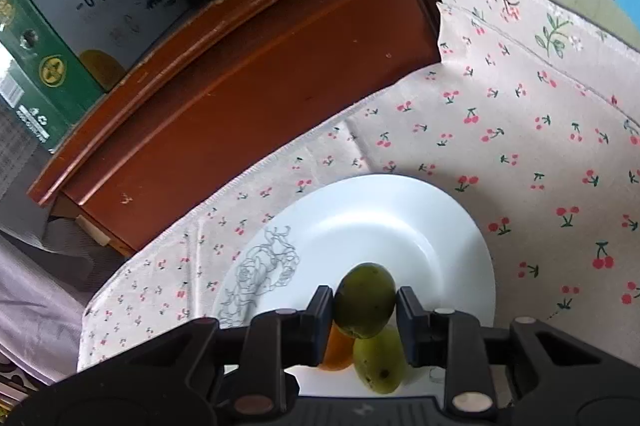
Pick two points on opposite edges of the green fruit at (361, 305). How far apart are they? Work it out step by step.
Physical size ~ 3.0 cm
Edges: (350, 336), (378, 265)
Apparent size = sqrt((378 - 350)**2 + (336 - 265)**2) = 76 px
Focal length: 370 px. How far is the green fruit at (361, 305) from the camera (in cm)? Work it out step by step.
Distance from the camera = focal length * physical size / apparent size = 370 * 3.0 / 76 = 14.6 cm
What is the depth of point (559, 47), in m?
0.181
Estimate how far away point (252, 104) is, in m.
0.335
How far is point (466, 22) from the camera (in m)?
0.278
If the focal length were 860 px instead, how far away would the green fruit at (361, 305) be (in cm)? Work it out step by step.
Distance from the camera = focal length * physical size / apparent size = 860 * 3.0 / 76 = 33.9 cm
